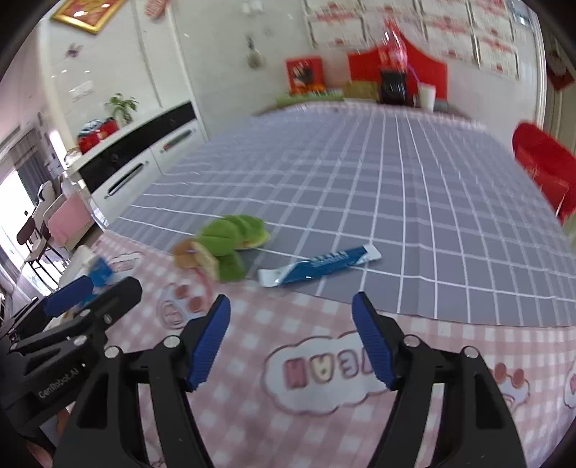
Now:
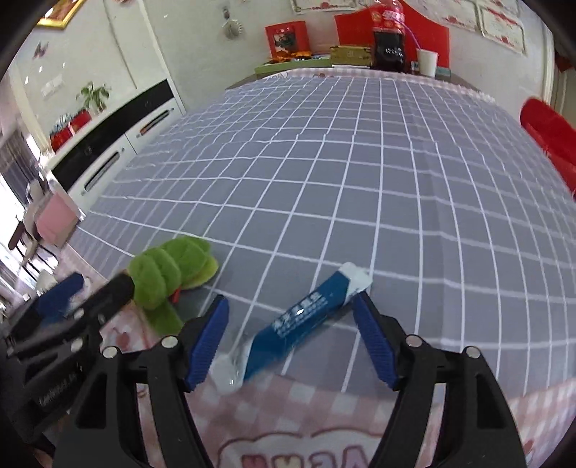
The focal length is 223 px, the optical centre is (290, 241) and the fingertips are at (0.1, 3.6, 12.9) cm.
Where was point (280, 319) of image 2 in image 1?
[316, 257]
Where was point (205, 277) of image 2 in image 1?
[260, 241]
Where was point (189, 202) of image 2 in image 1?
[237, 199]
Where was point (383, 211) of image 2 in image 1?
[380, 207]
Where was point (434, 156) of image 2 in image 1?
[419, 175]
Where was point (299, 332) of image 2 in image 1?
[330, 266]
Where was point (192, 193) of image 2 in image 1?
[238, 193]
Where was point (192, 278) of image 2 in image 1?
[251, 240]
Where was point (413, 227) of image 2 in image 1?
[400, 215]
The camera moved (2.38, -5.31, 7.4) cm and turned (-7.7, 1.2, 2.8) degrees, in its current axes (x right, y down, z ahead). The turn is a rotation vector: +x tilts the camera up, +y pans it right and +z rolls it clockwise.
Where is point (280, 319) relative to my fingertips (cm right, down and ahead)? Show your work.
In image 1: (316, 257)
Lens distortion: small
With the camera's turn undone = (316, 257) rotated by (7.7, -1.2, -2.8) degrees = (311, 226)
Parallax in y = 226 - 319 = -93 px
Pixels from centre = 226 - 241 = -15 px
Depth = (focal length × move down - pixels from centre × move ahead) / parallax = (223 × (-5.31) - (-15) × 7.4) / (-93) = (-1184.13 - (-111)) / (-93) = -1073.13 / (-93) = 11.5 cm
Right of the camera ≈ -0.5 cm
Down from the camera ≈ 4.2 cm
From the fingertips = (right, down, depth) - fingertips = (-0.5, 4.2, 11.5) - (0.1, 3.6, 12.9) = (-0.6, 0.6, -1.4) cm
Between the fingers? yes
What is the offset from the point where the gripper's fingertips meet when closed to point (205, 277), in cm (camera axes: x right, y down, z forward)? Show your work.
In image 1: (260, 241)
Lens distortion: small
With the camera's turn undone = (260, 241) rotated by (7.7, -1.2, -2.8) degrees = (254, 212)
Parallax in y = 212 - 277 = -65 px
Pixels from centre = 212 - 241 = -29 px
Depth = (focal length × move down - pixels from centre × move ahead) / parallax = (223 × (-5.31) - (-29) × 7.4) / (-65) = (-1184.13 - (-214.6)) / (-65) = -969.53 / (-65) = 14.9 cm
Right of the camera ≈ -6.0 cm
Down from the camera ≈ 2.5 cm
From the fingertips = (right, down, depth) - fingertips = (-6.0, 2.5, 14.9) - (0.1, 3.6, 12.9) = (-6.1, -1.1, 2.0) cm
Between the fingers? no
